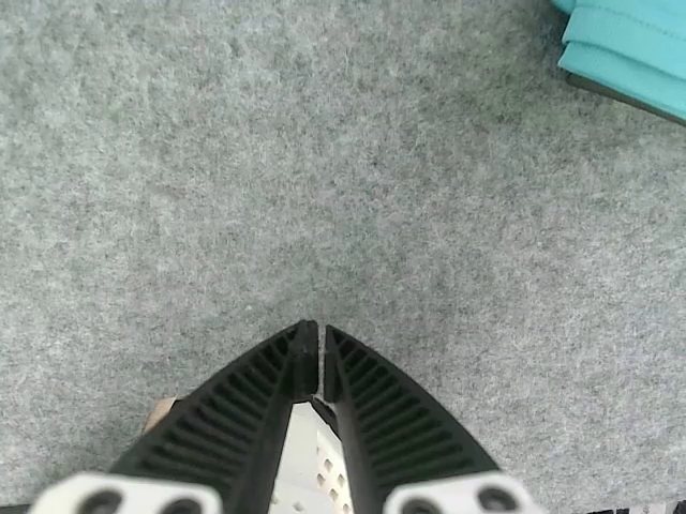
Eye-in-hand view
Is the point at (588, 398) nearer than 610 millimetres to the camera or not? Return a boolean.
True
Work out which of the point at (620, 324) and the point at (513, 60) is closer to the camera.
The point at (513, 60).
Camera-to-point at (236, 290) range? Measure in mm.
It's about 223 millimetres away.
At what distance from the camera does the point at (550, 366) appear? Measure in mm.
Somewhere near 241 millimetres.
How far is the point at (128, 60) from me, looking through this camera? Measure in mm.
It's about 195 millimetres away.
Report the depth value at the point at (23, 201). Measure in mm.
It's about 207 millimetres away.
